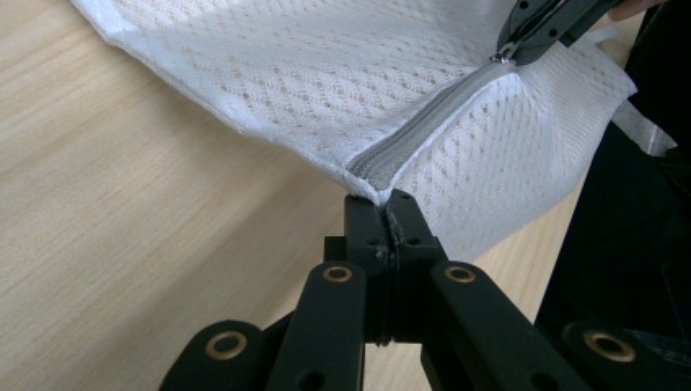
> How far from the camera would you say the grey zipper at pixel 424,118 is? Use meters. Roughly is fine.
around 0.13 m
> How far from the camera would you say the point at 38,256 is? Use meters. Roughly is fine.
around 0.11 m
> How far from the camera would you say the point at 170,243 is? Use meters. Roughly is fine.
around 0.12 m
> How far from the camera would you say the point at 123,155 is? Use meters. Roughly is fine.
around 0.12 m
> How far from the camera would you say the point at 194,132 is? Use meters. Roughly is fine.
around 0.14 m
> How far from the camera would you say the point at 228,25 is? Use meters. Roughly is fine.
around 0.15 m
